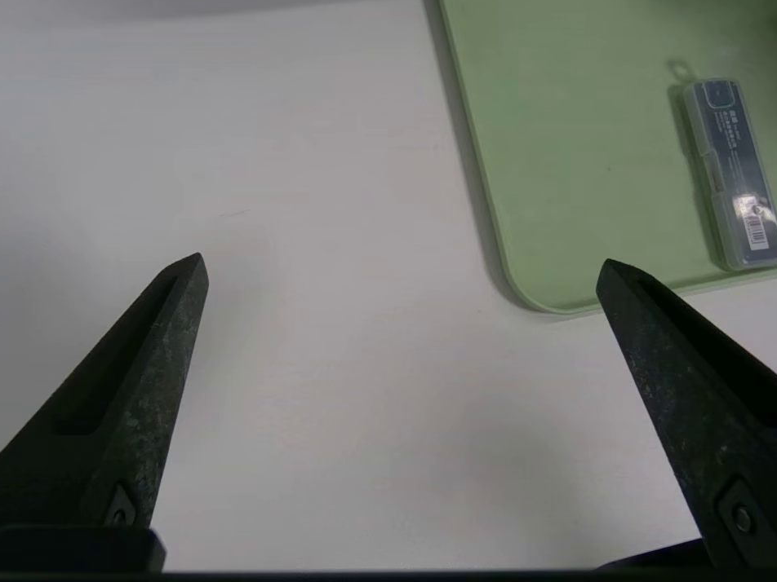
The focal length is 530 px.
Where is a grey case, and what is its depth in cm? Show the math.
Location: (734, 174)
Edge pixels: (707, 79), (759, 267)
Size in pixels = sqrt((759 - 707)^2 + (267 - 79)^2) = 195 px
Physical size ≈ 12.6 cm
Distance = focal length * physical size / size in pixels = 530 * 12.6 / 195 = 34.2 cm
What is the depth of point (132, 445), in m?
0.081
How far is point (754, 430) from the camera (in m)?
0.076
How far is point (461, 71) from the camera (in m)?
0.327
